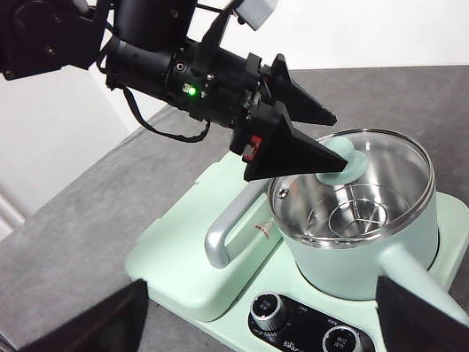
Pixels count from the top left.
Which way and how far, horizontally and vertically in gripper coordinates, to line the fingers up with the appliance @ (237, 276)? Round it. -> It's 3 cm left and 17 cm down in the gripper's frame.
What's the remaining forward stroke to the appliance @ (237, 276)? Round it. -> That'd be 27 cm.
